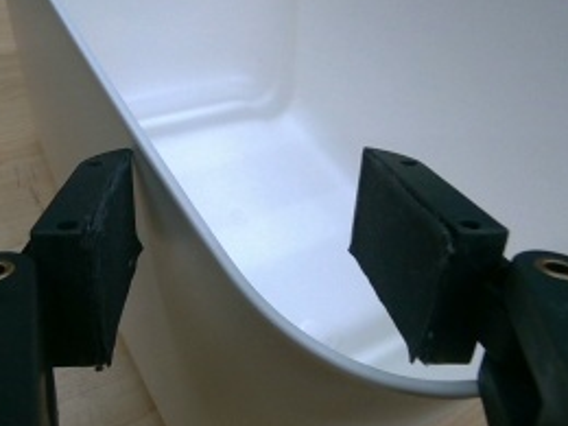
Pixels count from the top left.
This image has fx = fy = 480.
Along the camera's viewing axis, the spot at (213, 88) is 31.5 centimetres out.
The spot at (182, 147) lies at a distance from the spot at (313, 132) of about 8.7 centimetres.
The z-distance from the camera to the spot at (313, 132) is 31.6 centimetres.
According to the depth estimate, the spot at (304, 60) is 31.6 centimetres from the camera.
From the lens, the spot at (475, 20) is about 23.9 centimetres away.
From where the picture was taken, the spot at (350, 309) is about 24.9 centimetres away.
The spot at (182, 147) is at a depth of 28.8 centimetres.
